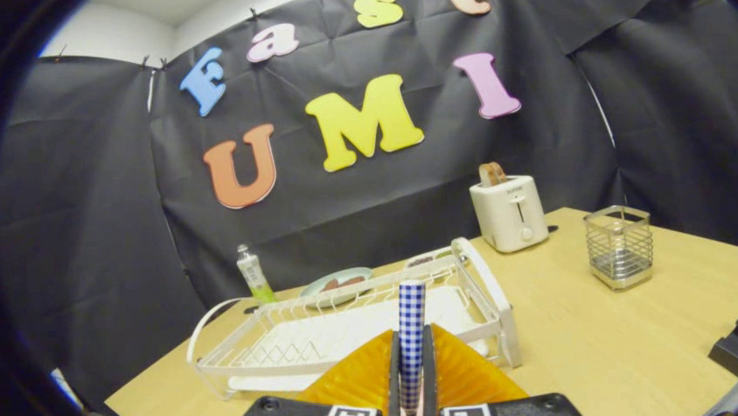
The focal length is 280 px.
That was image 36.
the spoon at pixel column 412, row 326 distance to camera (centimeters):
12.1
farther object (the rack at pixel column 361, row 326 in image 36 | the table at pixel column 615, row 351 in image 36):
rack
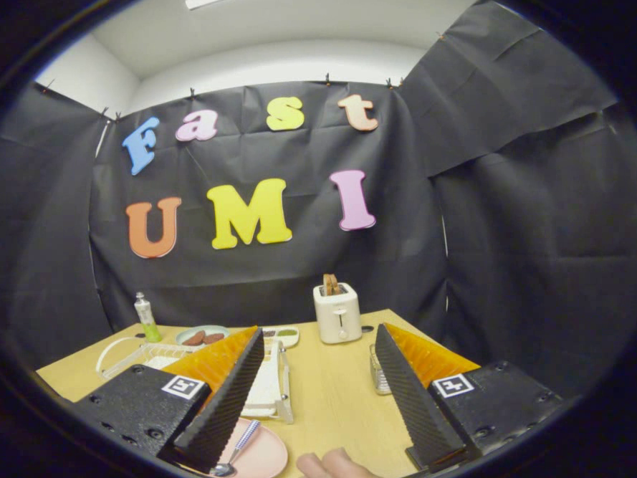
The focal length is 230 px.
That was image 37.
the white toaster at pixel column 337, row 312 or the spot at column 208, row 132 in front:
white toaster at pixel column 337, row 312
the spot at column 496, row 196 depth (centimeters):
63.2
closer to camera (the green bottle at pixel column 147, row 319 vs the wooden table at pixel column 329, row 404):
wooden table
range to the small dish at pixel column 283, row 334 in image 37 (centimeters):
67.8
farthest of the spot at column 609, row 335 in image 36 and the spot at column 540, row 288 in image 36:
spot at column 540, row 288 in image 36
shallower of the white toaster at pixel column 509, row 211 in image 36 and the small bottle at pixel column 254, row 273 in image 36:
white toaster
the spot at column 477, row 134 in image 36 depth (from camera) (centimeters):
85.0
